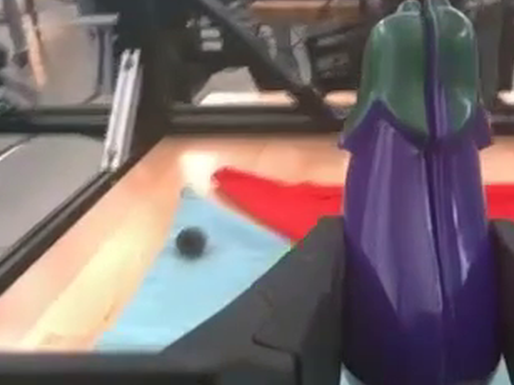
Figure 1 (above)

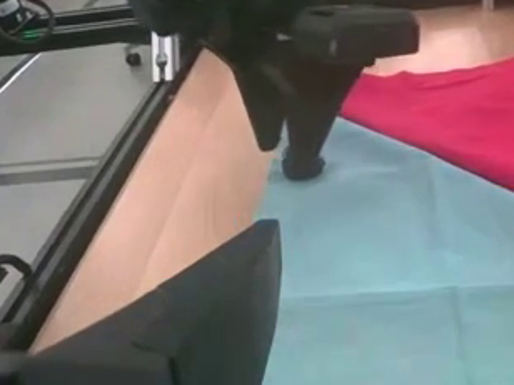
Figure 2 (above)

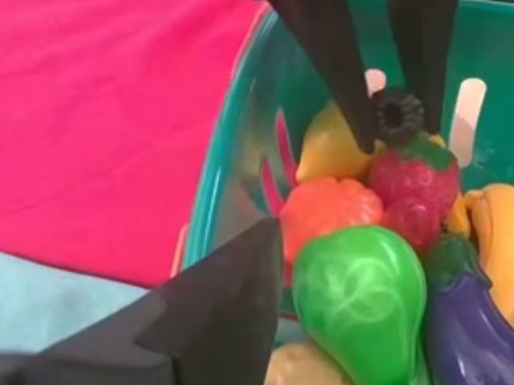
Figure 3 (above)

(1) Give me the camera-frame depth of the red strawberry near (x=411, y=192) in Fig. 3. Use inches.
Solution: Around 9.3 inches
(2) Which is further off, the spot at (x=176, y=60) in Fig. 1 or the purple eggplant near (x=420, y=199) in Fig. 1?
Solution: The spot at (x=176, y=60) in Fig. 1
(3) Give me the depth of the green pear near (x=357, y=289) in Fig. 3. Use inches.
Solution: Around 7.3 inches
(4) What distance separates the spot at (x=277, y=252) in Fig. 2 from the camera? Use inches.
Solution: Around 4.0 inches
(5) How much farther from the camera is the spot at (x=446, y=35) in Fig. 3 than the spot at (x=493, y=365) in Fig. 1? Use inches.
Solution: 3.9 inches
